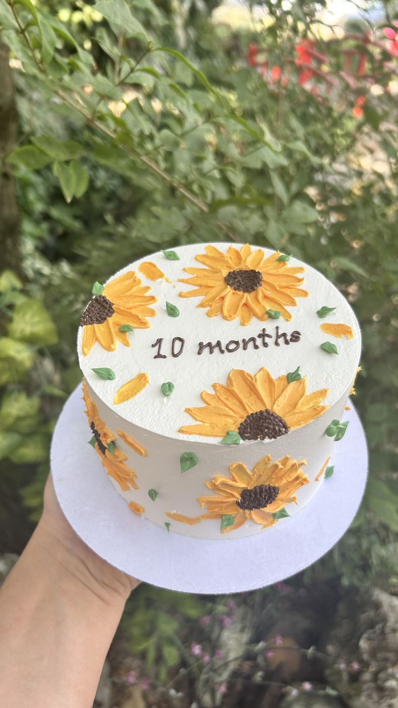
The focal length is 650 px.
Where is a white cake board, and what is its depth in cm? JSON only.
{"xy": [199, 554], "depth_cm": 38.8}
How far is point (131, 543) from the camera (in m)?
0.393
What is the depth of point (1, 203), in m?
0.546
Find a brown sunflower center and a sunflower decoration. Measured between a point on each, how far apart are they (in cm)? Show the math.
Brown sunflower center: pixel (262, 426), depth: about 32.6 cm
Sunflower decoration: pixel (255, 406), depth: about 33.6 cm
Difference across the image: about 1.0 cm
Depth difference = 33.6 - 32.6 = 1.0 cm
Distance = sqrt(difference across the image^2 + depth difference^2) = sqrt(1.0^2 + 1.0^2) = 1.4 cm
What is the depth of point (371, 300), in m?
0.498
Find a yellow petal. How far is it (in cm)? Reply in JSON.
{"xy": [246, 389], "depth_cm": 34.1}
